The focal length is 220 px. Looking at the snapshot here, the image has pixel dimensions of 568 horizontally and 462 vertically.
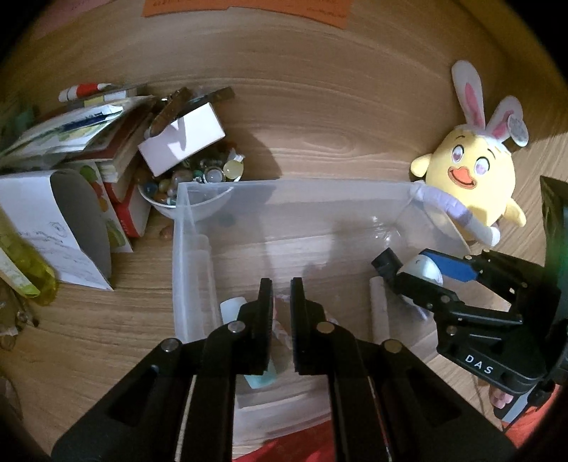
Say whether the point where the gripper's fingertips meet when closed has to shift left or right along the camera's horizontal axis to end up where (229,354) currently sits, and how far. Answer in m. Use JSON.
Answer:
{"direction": "left", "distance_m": 0.018}

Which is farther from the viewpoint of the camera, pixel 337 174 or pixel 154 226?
pixel 337 174

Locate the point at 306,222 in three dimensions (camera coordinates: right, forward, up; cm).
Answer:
(2.2, 21.5, 0.8)

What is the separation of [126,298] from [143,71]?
8.81 inches

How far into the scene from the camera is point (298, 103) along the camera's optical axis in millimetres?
219

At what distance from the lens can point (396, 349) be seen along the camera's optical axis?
0.06 m

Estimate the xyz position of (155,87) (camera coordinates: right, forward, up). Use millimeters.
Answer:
(-134, 162, 149)

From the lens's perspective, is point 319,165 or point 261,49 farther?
point 319,165

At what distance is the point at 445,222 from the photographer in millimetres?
195

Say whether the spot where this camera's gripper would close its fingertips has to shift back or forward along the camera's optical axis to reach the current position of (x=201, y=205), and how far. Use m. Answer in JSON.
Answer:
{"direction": "forward", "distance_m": 0.032}

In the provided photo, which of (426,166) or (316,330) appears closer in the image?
(316,330)

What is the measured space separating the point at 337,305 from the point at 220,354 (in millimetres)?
148

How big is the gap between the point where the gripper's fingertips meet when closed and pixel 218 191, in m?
0.09

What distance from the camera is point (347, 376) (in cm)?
5.1

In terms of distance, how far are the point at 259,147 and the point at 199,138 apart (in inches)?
4.23

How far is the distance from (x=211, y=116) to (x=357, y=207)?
163 millimetres

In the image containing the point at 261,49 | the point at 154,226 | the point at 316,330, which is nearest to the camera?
the point at 316,330

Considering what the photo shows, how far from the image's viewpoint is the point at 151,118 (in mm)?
161

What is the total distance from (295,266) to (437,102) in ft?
1.05

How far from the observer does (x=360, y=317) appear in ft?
0.60

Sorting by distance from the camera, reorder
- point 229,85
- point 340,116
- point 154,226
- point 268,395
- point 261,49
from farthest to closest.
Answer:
point 340,116, point 154,226, point 229,85, point 261,49, point 268,395

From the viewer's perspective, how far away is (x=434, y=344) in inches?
6.57

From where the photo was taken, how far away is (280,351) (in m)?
0.15

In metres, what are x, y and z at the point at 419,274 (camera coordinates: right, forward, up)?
(0.108, 0.149, -0.035)

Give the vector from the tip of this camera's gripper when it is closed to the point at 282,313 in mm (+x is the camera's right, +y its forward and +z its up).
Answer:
(-1, 44, -34)

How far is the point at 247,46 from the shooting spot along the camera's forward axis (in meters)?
0.16
